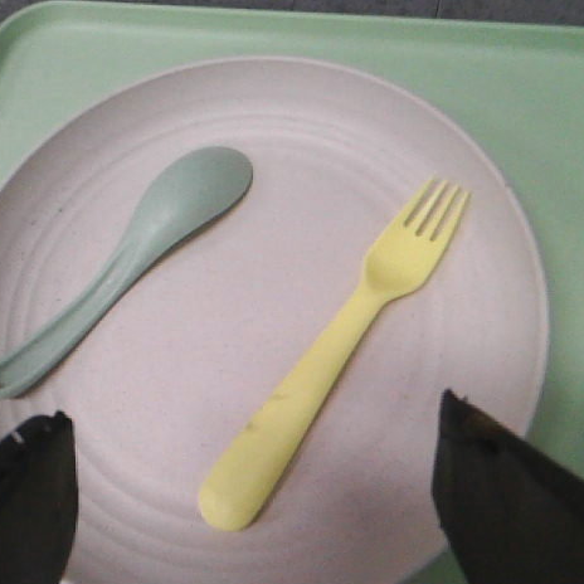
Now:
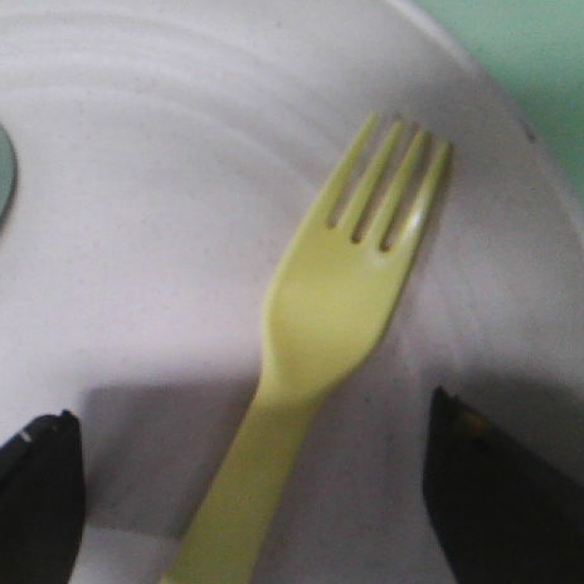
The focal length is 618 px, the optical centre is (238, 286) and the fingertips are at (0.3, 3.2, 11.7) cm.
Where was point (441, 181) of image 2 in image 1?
[463, 211]
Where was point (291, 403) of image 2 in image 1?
[372, 300]
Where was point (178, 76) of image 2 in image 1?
[340, 151]
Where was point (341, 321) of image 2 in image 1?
[405, 267]
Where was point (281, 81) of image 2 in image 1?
[392, 159]
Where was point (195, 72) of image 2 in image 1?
[349, 150]
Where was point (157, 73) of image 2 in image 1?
[330, 148]
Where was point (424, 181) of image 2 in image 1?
[455, 210]
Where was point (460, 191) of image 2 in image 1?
[473, 216]
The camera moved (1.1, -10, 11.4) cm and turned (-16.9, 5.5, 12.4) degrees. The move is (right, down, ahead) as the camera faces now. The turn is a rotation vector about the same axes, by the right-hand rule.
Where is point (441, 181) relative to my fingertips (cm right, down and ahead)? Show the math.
Match in image 1: (463, 211)
Lens distortion: small
Corrected for the turn = (463, 211) rotated by (16.9, -5.5, -12.4) degrees = (373, -25)
Parallax in y = -25 − 181 = -206 px
Pixels from centre = -25 − 286 = -311 px
Depth = (focal length × move down − pixels from centre × move ahead) / parallax = (618 × (-10) − (-311) × 11.4) / (-206) = (-6180 − (-3545.4)) / (-206) = -2634.6 / (-206) = 12.8 cm
Right of the camera = (x − centre x) × depth / focal length = (441 − 238) × 12.8 / 618 = 4.2 cm
Down from the camera = (y − centre y) × depth / focal length = (181 − 286) × 12.8 / 618 = -2.2 cm
Offset = (right, down, depth) − fingertips = (4.2, -2.2, 12.8) − (0.3, 3.2, 11.7) = (3.9, -5.4, 1.1) cm
Would closing now pinch that exact spot? no
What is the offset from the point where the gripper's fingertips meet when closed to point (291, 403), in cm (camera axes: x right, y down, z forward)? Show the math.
Match in image 1: (372, 300)
Lens distortion: small
Corrected for the turn = (372, 300) rotated by (16.9, -5.5, -12.4) degrees = (295, 92)
Parallax in y = 92 − 403 = -311 px
Pixels from centre = 92 − 286 = -194 px
Depth = (focal length × move down − pixels from centre × move ahead) / parallax = (618 × (-10) − (-194) × 11.4) / (-311) = (-6180 − (-2211.6)) / (-311) = -3968.4 / (-311) = 12.8 cm
Right of the camera = (x − centre x) × depth / focal length = (291 − 238) × 12.8 / 618 = 1.1 cm
Down from the camera = (y − centre y) × depth / focal length = (403 − 286) × 12.8 / 618 = 2.4 cm
Offset = (right, down, depth) − fingertips = (1.1, 2.4, 12.8) − (0.3, 3.2, 11.7) = (0.8, -0.8, 1.1) cm
Would closing now pinch that exact spot? maybe
